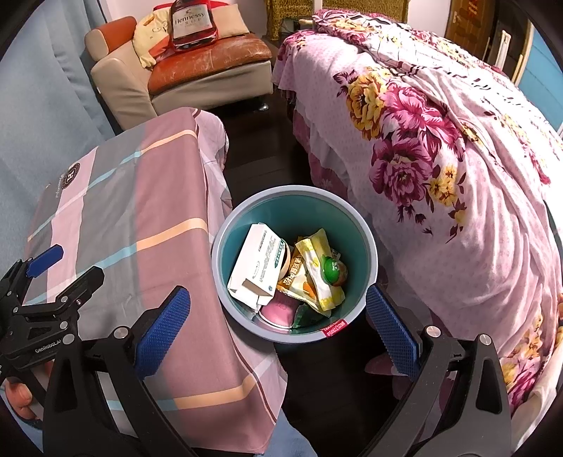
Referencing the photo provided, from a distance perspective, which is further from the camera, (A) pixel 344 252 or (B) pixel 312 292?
(A) pixel 344 252

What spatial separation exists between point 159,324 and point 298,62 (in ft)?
2.003

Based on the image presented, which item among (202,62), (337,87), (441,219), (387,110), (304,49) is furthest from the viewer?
(202,62)

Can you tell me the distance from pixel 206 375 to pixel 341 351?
0.615 metres

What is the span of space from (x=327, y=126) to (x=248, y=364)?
468mm

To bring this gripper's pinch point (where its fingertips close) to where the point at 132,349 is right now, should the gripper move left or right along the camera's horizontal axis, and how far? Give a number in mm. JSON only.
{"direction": "left", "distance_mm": 54}

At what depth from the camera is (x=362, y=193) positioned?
0.374 m

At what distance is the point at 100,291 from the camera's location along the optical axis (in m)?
0.225

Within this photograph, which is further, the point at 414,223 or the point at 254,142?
the point at 254,142

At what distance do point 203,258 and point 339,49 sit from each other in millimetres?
536

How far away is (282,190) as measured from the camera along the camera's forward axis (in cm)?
34.1

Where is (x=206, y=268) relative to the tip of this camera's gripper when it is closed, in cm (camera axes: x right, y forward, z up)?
(-8.5, 11.2, -1.2)

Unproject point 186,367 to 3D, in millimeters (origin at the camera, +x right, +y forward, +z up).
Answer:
(-100, 184, -154)

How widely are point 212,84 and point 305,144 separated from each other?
0.627 m

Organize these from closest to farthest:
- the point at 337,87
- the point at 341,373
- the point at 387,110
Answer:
the point at 387,110 → the point at 337,87 → the point at 341,373

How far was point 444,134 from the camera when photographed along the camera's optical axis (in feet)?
0.713

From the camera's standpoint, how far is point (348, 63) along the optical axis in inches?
13.27

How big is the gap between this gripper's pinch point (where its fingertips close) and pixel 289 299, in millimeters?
268

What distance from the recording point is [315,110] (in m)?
0.456

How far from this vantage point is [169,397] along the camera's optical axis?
165 mm

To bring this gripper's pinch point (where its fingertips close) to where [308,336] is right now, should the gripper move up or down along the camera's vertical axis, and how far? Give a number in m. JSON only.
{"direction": "down", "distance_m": 0.097}

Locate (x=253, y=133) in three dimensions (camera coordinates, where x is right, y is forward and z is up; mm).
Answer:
(-132, 1096, 507)

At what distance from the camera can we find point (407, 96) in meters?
0.256

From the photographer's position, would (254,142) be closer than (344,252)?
No

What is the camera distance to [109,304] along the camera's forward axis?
0.709ft

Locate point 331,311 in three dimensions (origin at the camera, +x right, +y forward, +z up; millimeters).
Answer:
(94, 348, -147)

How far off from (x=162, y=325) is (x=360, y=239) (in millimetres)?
296
